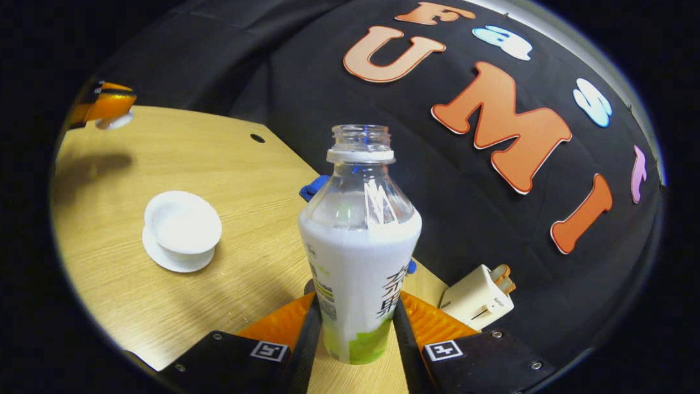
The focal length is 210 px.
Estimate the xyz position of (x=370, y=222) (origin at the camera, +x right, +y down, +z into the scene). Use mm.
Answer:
(7, 10, 71)

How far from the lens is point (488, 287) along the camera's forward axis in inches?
12.37

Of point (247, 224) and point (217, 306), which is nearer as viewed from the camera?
point (217, 306)

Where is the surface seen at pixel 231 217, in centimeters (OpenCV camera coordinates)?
(-18.1, 3.4, 27.8)

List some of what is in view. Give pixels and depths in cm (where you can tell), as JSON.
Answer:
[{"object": "teacup", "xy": [182, 227]}, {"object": "water bottle", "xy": [359, 249]}, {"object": "cream toaster", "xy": [477, 296], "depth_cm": 32.1}, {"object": "wooden table", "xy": [153, 301]}]

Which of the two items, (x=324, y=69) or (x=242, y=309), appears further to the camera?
(x=324, y=69)

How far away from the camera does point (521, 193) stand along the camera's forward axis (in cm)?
38.5

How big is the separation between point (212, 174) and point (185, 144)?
0.424 feet

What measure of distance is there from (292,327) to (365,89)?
0.62 meters

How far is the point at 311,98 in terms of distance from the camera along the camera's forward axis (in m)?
0.58

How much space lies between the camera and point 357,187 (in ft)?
0.26

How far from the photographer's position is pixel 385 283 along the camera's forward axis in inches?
3.09

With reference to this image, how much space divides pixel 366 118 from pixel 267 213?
390 mm

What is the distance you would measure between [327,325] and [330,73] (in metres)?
0.69

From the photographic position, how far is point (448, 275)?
51.1 cm

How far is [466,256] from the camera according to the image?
479mm

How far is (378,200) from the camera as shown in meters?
0.08

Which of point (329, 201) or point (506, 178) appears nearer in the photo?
point (329, 201)
